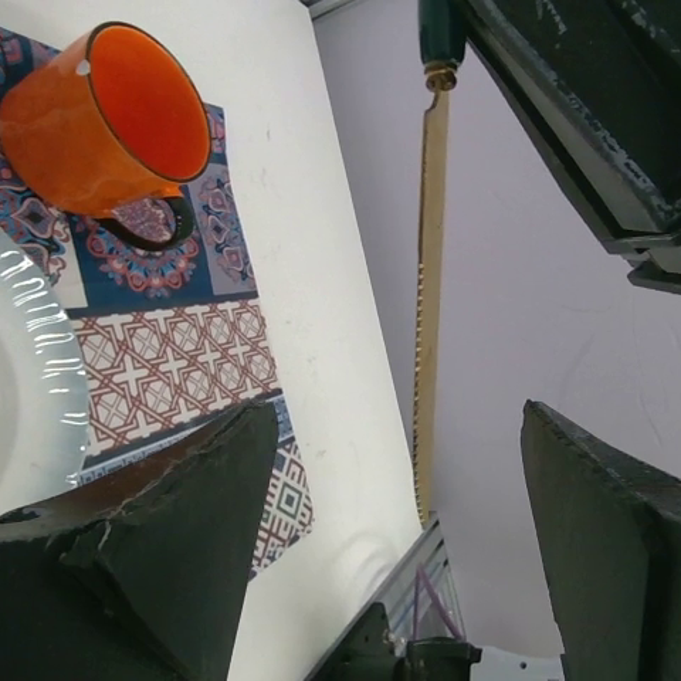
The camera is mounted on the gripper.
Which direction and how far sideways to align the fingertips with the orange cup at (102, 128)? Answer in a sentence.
I need to move sideways to line up with the orange cup at (102, 128), and the move is 15.3 cm left.
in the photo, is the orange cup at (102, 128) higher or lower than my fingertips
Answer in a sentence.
In the photo, the orange cup at (102, 128) appears higher than the fingertips.
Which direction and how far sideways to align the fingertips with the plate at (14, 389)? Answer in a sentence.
I need to move sideways to line up with the plate at (14, 389), and the move is 18.8 cm left.
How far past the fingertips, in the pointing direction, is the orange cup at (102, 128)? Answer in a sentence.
The forward offset of the orange cup at (102, 128) from the gripper's fingertips along the gripper's axis is 18.4 cm.
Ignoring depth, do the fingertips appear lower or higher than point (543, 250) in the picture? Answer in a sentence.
The fingertips are lower in the picture.
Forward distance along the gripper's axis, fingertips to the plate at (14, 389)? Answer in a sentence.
Along the tool axis, the plate at (14, 389) sits beyond the tool tip by 7.3 cm.
